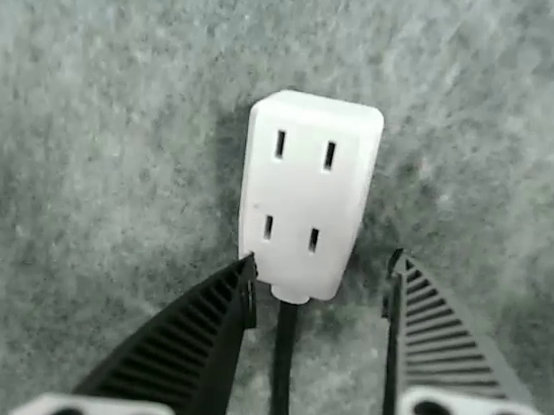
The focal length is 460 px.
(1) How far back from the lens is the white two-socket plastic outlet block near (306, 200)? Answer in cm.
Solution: about 11.3 centimetres
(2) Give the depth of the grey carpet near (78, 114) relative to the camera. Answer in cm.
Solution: about 13.0 centimetres
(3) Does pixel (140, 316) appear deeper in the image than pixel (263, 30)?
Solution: yes
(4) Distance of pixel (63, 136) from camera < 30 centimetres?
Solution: yes
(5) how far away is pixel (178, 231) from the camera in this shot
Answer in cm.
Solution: about 13.6 centimetres
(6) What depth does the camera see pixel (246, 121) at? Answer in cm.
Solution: about 12.5 centimetres
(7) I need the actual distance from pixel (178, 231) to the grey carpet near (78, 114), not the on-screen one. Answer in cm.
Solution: about 4.3 centimetres
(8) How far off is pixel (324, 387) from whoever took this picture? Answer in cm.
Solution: about 14.3 centimetres
